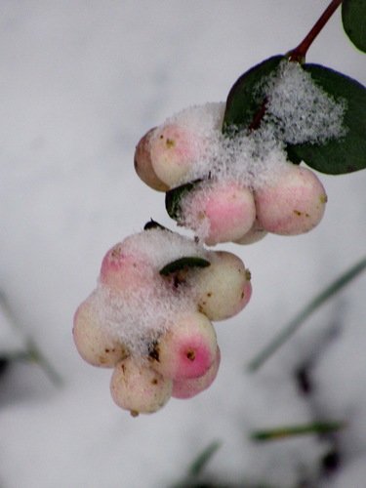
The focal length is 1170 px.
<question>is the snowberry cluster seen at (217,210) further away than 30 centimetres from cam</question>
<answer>No.</answer>
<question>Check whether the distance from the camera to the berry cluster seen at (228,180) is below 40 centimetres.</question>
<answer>Yes.</answer>
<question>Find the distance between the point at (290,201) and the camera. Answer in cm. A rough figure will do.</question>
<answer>Roughly 18 centimetres from the viewpoint.</answer>
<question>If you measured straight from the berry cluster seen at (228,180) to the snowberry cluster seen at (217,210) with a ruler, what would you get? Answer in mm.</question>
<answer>Just about 8 millimetres.</answer>
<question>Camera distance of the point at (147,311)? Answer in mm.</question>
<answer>Depth: 184 millimetres.</answer>
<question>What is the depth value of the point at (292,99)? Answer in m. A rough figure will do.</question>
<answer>0.19 metres.</answer>
